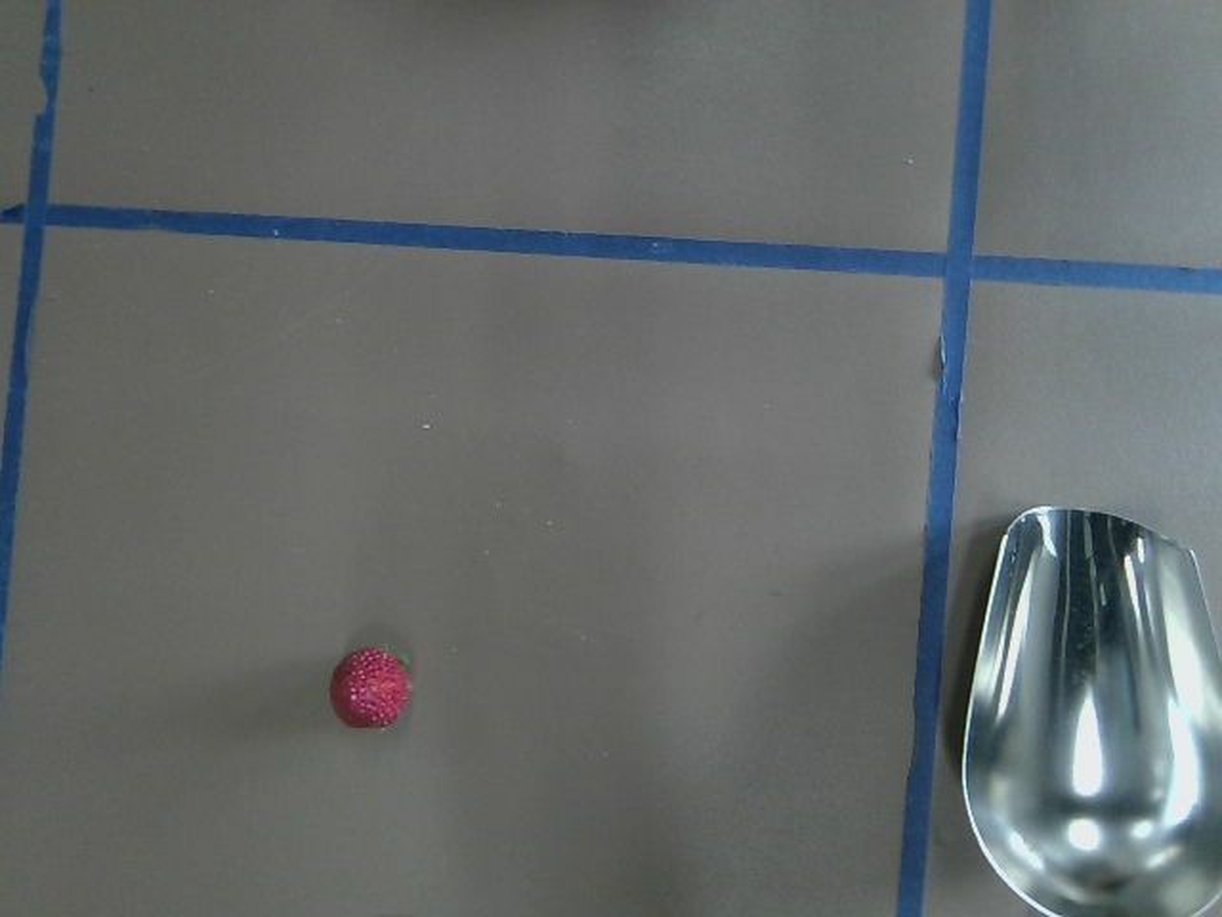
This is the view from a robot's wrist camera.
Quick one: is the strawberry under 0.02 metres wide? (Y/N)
N.
